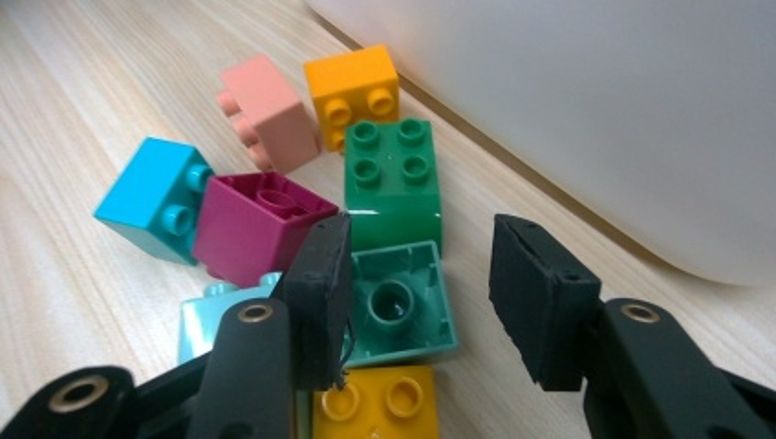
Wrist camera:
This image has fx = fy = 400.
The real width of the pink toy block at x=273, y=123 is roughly 2.5 cm.
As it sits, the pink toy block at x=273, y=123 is 3.1 cm tall.
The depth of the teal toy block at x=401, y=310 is 12.1 cm.
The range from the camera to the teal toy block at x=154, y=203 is 12.1 cm.
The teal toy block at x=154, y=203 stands 3.0 cm high.
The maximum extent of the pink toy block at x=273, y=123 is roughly 4.1 cm.
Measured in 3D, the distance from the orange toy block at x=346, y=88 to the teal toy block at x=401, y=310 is 7.7 cm.
